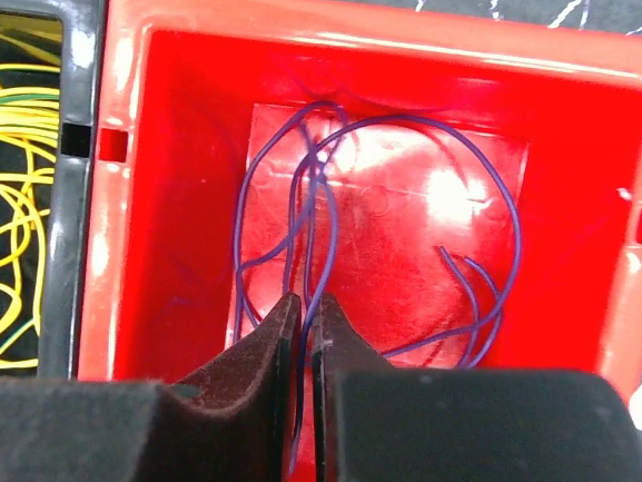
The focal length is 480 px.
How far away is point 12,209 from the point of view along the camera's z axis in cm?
19.0

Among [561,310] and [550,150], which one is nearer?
[561,310]

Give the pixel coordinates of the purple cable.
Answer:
(334, 222)

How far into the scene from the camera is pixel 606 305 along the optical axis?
0.097 m

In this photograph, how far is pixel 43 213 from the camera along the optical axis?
18.6 centimetres

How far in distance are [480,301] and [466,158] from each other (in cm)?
5.1

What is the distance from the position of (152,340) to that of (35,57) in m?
0.111

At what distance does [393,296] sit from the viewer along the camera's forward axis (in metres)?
0.176

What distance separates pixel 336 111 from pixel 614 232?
0.099 metres

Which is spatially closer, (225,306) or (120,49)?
(120,49)

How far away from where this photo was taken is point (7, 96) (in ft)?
0.521

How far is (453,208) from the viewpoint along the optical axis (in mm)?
170

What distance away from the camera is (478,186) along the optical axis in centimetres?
16.7

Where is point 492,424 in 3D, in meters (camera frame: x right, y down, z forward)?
(0.011, 0.012, 0.031)

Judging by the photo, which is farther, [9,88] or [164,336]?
[9,88]

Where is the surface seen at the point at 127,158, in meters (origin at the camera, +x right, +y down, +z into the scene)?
(-0.041, -0.018, 0.103)

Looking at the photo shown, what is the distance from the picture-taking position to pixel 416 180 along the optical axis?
170mm

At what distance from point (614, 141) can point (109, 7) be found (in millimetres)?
109
